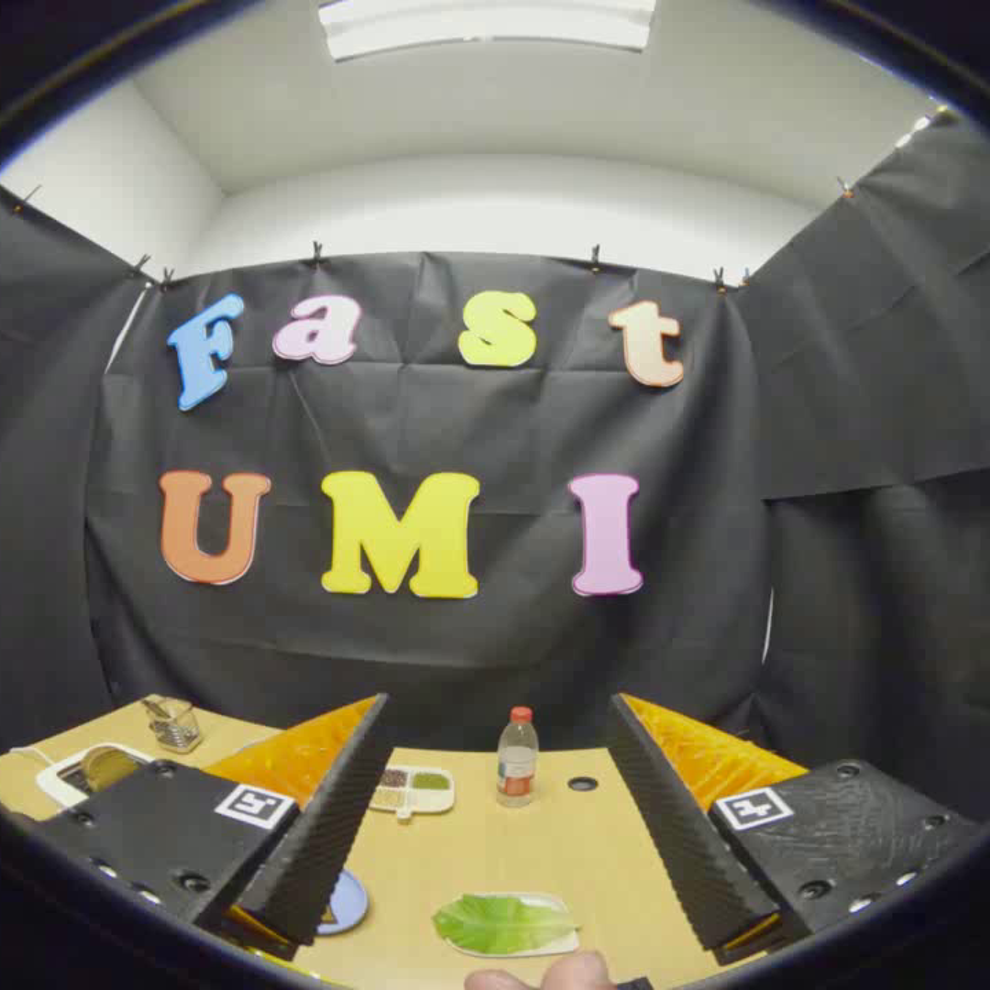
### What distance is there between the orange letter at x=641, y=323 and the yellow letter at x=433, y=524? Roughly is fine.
77 centimetres

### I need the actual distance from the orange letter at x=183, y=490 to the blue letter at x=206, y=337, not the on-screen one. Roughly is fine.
49 centimetres

